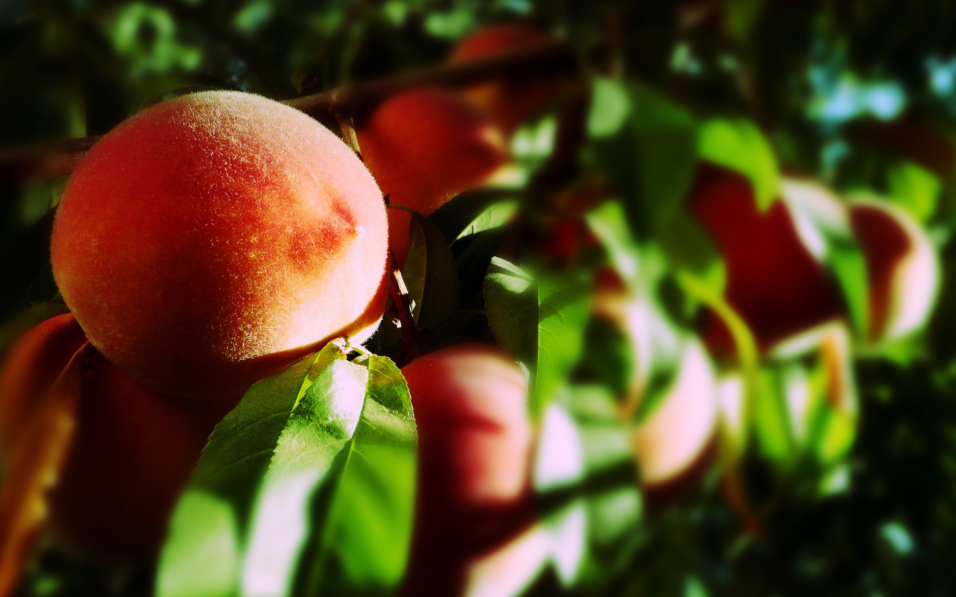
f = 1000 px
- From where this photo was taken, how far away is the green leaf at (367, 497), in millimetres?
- 215 millimetres
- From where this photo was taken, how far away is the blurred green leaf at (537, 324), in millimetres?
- 245 millimetres
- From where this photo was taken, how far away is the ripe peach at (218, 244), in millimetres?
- 228 millimetres
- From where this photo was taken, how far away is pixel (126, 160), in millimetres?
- 235 millimetres
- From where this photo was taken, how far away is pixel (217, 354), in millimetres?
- 237 millimetres
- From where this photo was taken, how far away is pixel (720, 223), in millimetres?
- 272 millimetres
